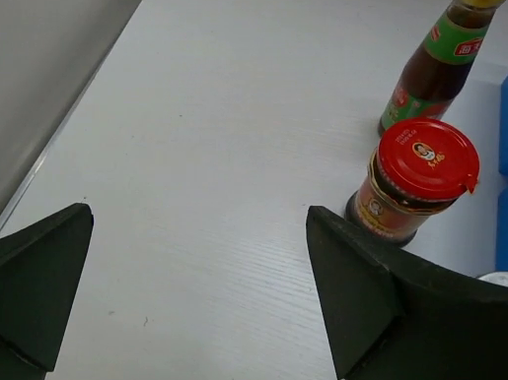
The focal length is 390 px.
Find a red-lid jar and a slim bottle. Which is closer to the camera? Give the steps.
Red-lid jar: at (425, 161), depth ≈ 26.3 cm
Slim bottle: at (436, 72), depth ≈ 32.7 cm
Comparison: 26.3 < 32.7
Answer: red-lid jar
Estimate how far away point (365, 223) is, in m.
0.336
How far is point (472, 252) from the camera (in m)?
0.361
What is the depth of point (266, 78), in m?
0.489
